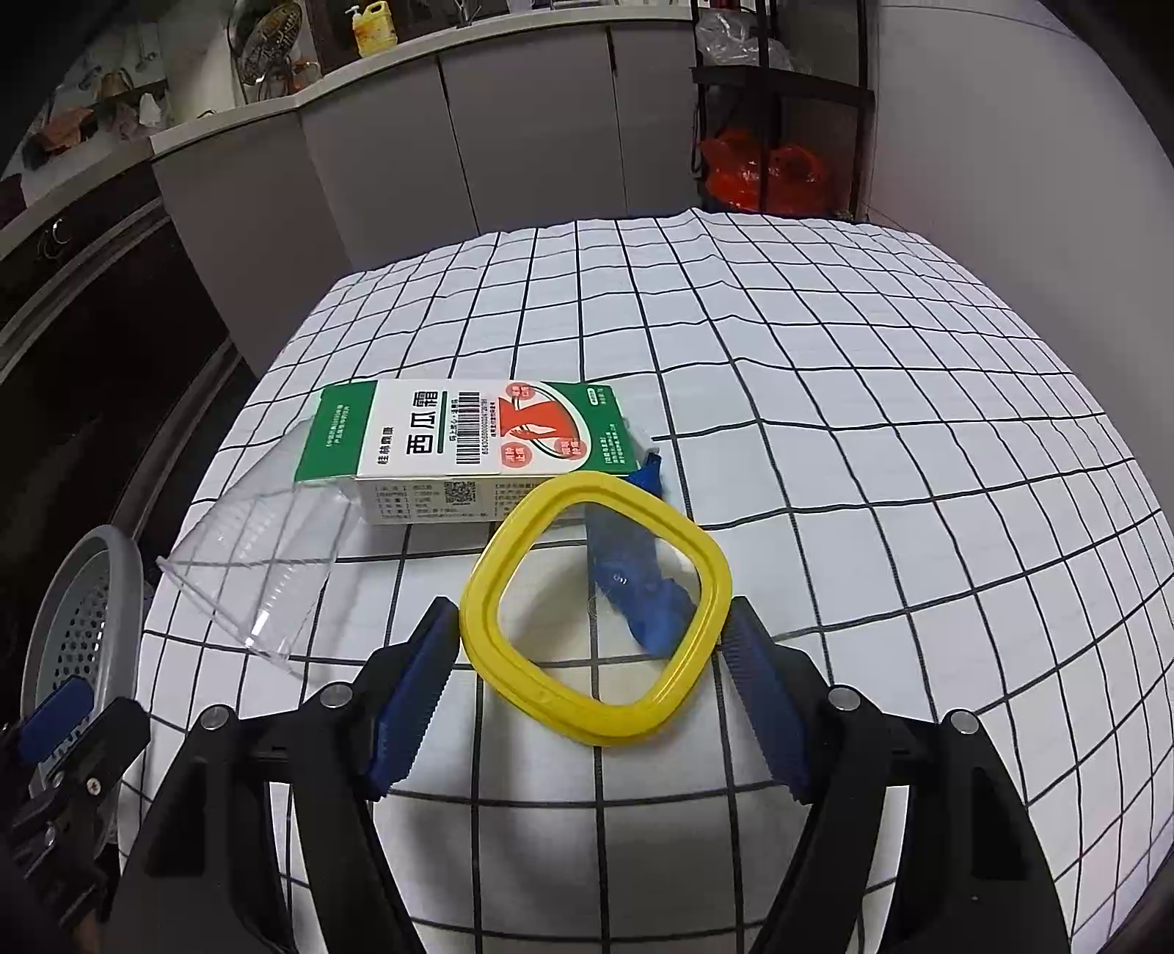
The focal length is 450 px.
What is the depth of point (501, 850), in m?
0.104
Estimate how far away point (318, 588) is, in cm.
16.9
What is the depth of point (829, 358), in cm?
22.1
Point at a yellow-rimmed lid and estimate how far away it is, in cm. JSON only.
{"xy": [572, 713], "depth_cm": 10.4}
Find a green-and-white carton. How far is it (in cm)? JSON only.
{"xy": [430, 452], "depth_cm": 14.1}
